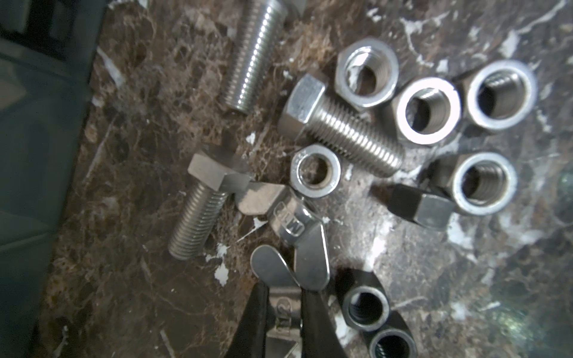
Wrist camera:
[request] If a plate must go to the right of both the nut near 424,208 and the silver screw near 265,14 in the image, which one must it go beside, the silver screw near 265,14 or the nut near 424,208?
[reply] the nut
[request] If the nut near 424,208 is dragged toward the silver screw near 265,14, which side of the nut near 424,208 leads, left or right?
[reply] left
